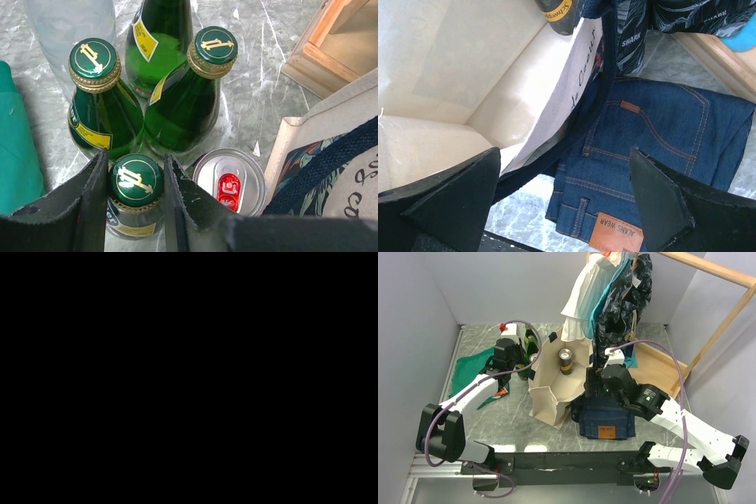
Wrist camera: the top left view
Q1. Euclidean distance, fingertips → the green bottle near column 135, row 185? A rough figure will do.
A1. 2 centimetres

